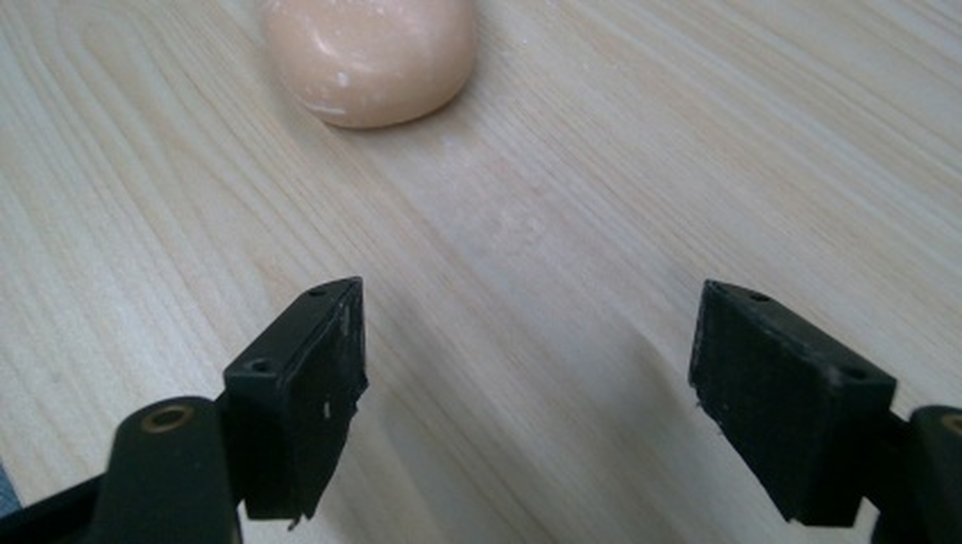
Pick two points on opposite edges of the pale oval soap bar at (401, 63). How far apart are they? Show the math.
Actual size ≈ 4.9 cm
Opposite edges: (277, 63), (473, 63)
Size in pixels = 473 − 277 = 196 px
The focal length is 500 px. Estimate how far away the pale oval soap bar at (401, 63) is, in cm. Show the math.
Distance from the camera = focal length × actual size ÷ size in pixels = 500 × 4.9 ÷ 196 = 12.5 cm
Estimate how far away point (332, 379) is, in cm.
7.8
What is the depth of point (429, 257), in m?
0.12
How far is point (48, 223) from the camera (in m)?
0.13
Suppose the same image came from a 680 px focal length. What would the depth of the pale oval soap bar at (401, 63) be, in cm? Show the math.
Distance from the camera = focal length × actual size ÷ size in pixels = 680 × 4.9 ÷ 196 = 17.0 cm
